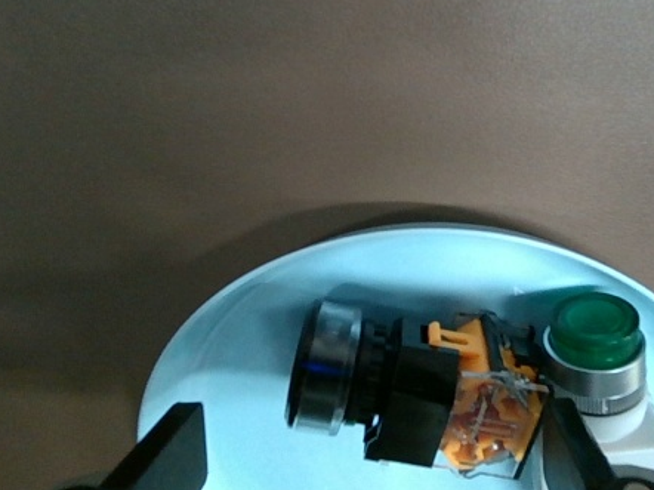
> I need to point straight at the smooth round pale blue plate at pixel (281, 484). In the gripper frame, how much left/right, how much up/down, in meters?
Left 0.035 m, down 0.040 m.
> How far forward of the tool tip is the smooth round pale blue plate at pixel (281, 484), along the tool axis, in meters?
Approximately 0.029 m.
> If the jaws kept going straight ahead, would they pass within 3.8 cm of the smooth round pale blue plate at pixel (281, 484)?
nope
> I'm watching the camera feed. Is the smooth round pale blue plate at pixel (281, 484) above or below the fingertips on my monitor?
Below.
